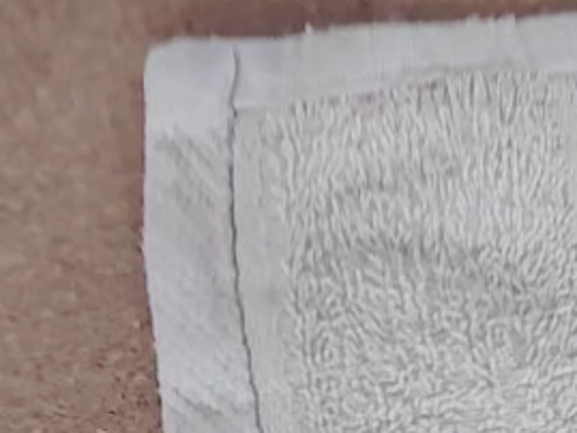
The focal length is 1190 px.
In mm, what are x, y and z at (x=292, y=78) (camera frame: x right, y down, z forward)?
(1, -20, 173)

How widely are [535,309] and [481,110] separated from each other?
0.100 ft

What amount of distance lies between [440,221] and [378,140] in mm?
15

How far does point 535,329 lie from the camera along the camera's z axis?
169mm

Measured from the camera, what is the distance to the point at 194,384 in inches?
6.54

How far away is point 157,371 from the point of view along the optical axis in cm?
16.6

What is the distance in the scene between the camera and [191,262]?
0.169m

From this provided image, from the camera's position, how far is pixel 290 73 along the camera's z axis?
173 mm

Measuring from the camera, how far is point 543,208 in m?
0.171

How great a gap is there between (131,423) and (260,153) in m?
0.043

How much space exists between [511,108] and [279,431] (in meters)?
0.058

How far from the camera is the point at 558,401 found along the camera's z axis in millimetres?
167

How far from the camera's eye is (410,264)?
170 millimetres

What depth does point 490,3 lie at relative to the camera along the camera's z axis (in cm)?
17.6

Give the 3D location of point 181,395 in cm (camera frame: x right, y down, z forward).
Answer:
(-1.5, 2.5, 16.6)

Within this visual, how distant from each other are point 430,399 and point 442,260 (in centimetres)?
2.0

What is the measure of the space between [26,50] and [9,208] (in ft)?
0.079

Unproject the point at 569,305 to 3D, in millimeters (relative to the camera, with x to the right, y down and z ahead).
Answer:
(41, 13, 169)
